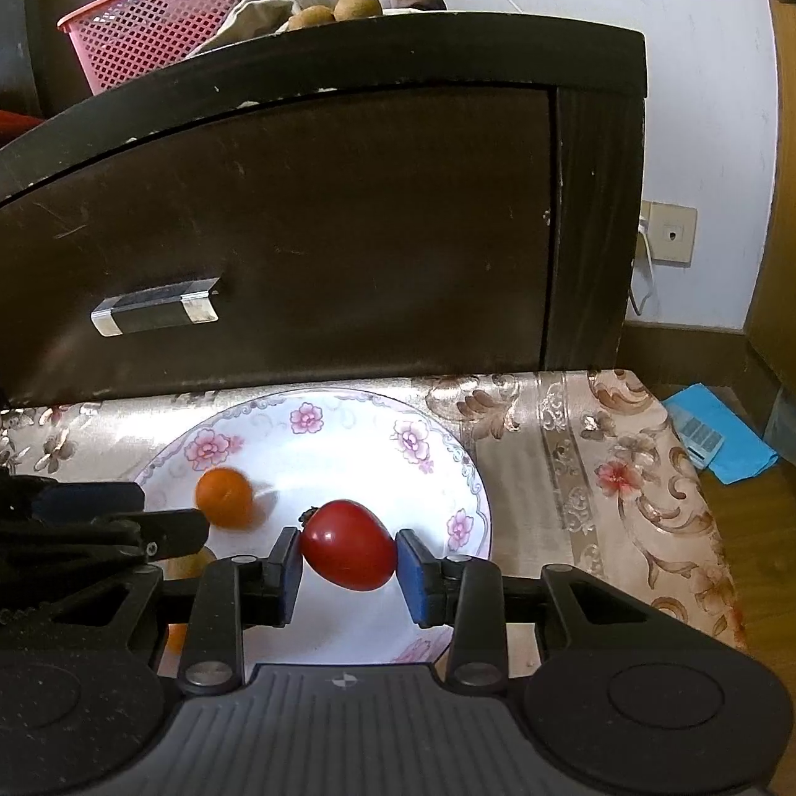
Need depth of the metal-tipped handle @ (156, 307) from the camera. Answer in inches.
9.6 in

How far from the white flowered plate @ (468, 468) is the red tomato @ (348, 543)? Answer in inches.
3.1 in

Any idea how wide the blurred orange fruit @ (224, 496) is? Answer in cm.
3.1 cm

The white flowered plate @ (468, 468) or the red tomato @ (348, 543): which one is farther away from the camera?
the white flowered plate

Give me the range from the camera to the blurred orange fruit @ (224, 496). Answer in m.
0.222 m

